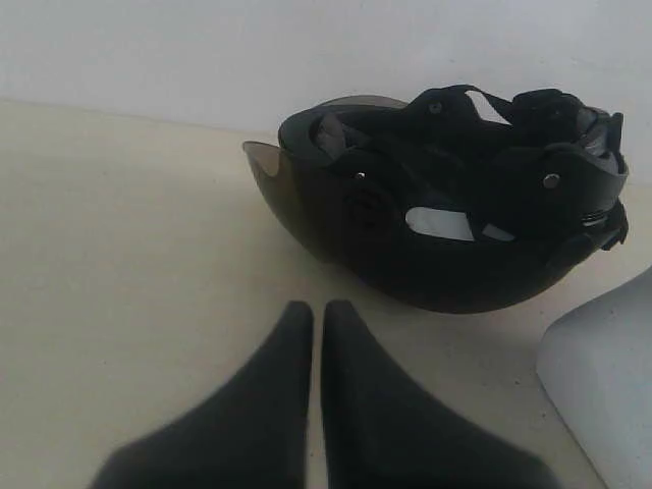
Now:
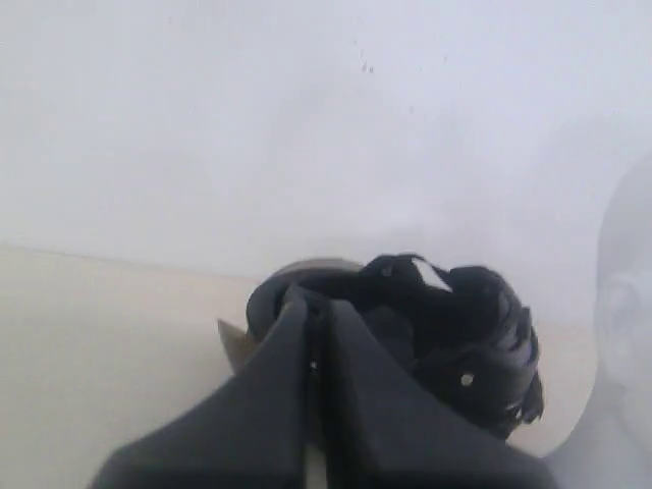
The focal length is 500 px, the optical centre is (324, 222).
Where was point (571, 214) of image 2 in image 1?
[638, 53]
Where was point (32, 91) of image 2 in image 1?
out of view
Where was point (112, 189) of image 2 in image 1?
[111, 34]
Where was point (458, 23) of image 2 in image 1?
out of view
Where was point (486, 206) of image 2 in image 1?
[540, 45]
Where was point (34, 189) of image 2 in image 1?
[26, 36]
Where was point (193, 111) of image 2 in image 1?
out of view
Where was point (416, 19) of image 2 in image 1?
out of view
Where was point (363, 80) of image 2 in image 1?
out of view
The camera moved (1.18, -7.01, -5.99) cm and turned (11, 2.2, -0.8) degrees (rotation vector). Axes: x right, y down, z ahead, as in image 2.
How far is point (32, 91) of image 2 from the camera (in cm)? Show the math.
In image 1: out of view, so can't triangulate
Depth by eye ≈ 67.1 cm
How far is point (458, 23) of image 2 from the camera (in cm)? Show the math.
In image 1: out of view, so can't triangulate
Depth by eye ≈ 65.6 cm
